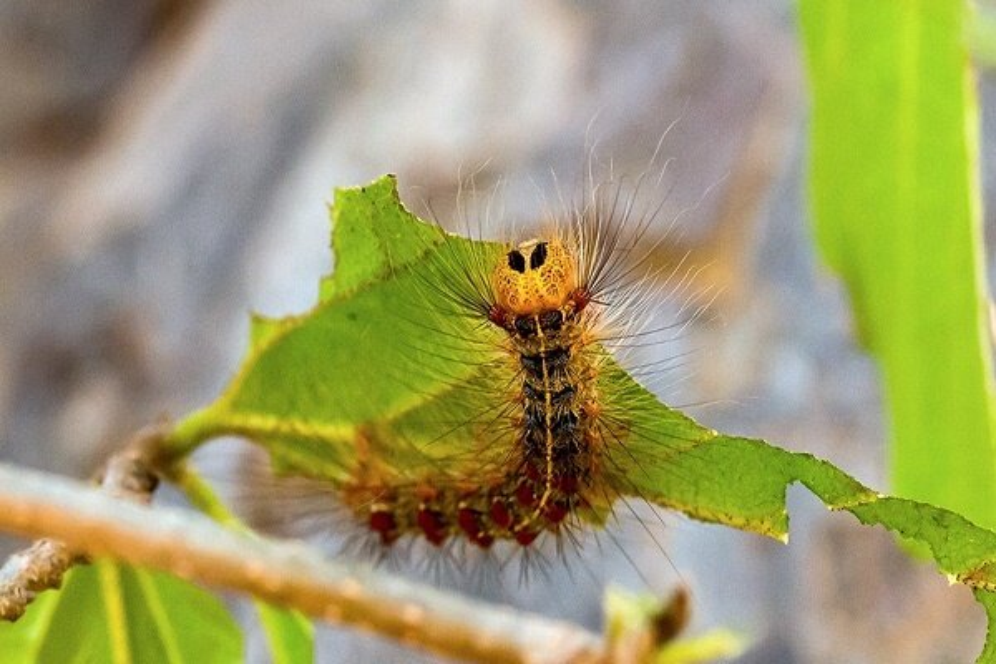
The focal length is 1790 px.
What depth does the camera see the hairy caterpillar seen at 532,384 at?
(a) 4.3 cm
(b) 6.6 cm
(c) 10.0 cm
(c)
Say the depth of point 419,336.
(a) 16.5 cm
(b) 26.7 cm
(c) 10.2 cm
(c)
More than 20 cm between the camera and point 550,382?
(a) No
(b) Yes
(a)
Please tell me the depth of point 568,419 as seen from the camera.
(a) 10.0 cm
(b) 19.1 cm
(a)
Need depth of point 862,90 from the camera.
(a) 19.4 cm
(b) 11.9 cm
(b)
